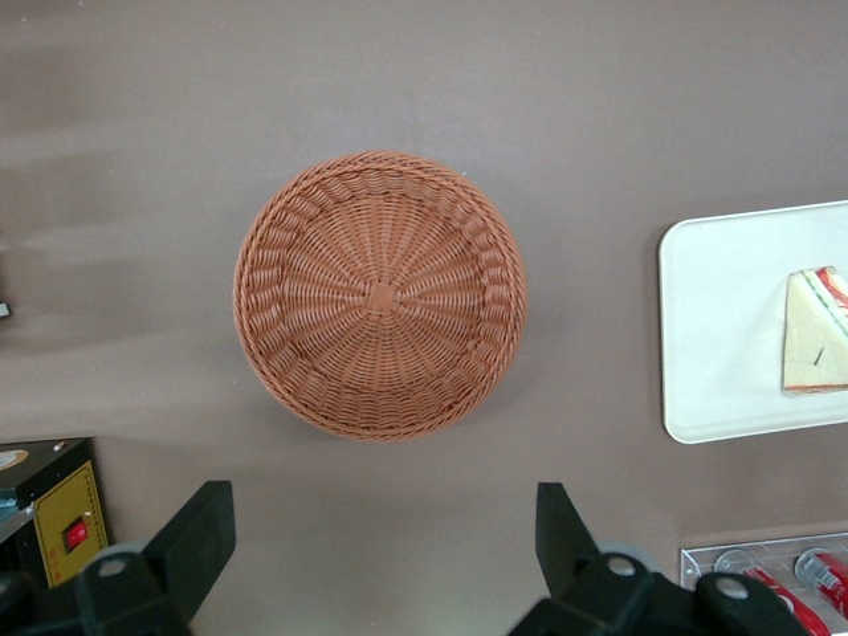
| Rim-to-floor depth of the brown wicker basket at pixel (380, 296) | 5 centimeters |
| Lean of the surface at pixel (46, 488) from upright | 2° |
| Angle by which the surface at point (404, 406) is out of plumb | 36° |
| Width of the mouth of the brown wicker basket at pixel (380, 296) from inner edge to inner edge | 27 centimeters |
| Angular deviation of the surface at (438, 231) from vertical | 87° |
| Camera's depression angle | 79° |
